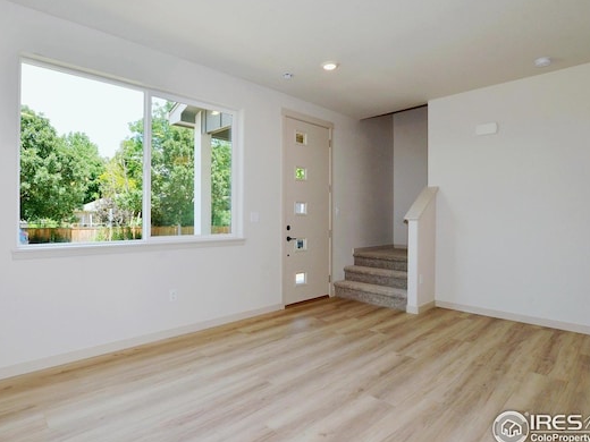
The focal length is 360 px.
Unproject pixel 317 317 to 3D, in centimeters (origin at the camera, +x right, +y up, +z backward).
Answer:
(26, -117, -438)

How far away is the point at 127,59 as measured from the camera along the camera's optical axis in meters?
3.22

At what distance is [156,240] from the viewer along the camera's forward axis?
344 centimetres

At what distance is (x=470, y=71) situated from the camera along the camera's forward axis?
13.5 feet

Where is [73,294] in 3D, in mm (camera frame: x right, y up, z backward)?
(-1831, -605, -2856)

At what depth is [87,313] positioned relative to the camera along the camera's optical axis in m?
2.94

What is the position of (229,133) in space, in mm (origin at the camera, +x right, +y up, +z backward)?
(-771, 1026, -4229)

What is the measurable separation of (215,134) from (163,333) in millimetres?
2222

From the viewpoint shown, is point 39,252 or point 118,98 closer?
point 39,252

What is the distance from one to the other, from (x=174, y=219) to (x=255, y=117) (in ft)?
5.26

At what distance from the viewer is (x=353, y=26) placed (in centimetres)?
307

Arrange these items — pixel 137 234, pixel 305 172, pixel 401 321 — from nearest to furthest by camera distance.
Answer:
pixel 137 234, pixel 401 321, pixel 305 172

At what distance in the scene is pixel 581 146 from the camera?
159 inches

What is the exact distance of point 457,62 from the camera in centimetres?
386

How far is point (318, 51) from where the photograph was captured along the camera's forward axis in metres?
3.51

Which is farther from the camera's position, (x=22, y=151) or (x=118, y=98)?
(x=118, y=98)

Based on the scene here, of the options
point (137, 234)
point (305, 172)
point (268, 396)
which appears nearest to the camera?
point (268, 396)

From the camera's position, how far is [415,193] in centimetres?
671

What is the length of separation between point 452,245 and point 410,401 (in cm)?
299

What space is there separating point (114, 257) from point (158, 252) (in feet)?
1.39

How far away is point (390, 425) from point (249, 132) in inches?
130

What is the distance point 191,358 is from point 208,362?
6.8 inches
